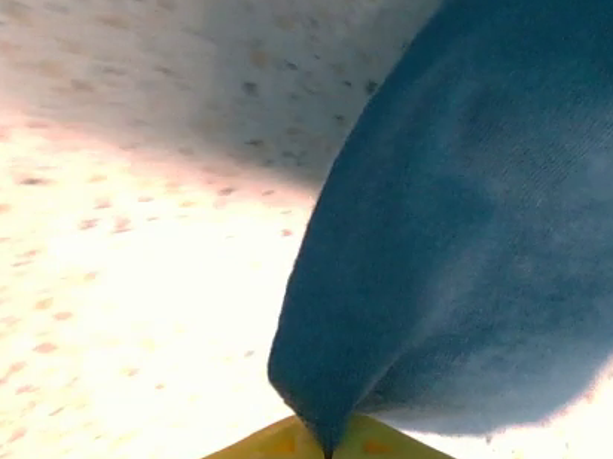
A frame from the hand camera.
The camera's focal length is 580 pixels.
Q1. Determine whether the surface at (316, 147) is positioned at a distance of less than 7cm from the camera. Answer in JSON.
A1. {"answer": false}

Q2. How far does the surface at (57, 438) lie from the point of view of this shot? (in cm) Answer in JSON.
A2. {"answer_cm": 15.9}

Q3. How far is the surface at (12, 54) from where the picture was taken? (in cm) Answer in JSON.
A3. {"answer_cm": 12.5}

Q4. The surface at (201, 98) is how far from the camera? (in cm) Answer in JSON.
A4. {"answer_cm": 13.1}

